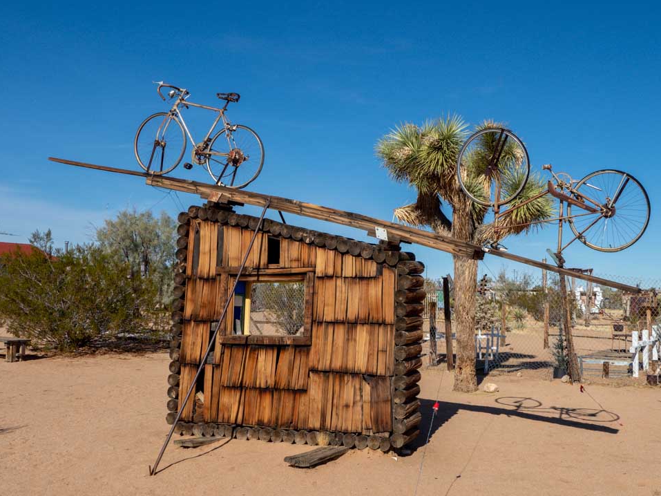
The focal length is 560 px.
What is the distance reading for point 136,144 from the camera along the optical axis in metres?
8.70

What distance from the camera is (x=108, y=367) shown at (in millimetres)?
15379

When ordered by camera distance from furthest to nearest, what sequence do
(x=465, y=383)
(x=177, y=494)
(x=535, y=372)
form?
(x=535, y=372) > (x=465, y=383) > (x=177, y=494)

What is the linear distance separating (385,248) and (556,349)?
9194 millimetres

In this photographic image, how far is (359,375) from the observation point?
743 cm

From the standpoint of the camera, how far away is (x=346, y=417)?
740 centimetres

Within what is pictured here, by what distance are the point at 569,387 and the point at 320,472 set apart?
25.8ft

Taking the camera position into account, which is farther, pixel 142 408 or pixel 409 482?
pixel 142 408

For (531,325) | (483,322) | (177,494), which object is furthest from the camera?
(531,325)

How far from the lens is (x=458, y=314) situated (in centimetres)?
1237

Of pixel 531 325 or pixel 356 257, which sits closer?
pixel 356 257

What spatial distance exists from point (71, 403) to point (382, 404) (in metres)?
6.63

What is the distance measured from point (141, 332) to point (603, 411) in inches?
552

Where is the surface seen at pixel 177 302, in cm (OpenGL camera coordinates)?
(-235, -83, -862)

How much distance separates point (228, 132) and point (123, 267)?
412 inches

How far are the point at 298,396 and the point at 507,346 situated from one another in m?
15.3

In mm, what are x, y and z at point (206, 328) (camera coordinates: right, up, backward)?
(-1856, -1201, -8381)

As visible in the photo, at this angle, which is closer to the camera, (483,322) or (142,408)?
(142,408)

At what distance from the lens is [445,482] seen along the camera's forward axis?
6387 millimetres

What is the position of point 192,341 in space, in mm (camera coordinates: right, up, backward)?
(-2073, -1404, -8429)

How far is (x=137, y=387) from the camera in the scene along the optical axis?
1253 cm

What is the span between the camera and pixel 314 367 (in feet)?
25.1

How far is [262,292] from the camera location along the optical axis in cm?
2276
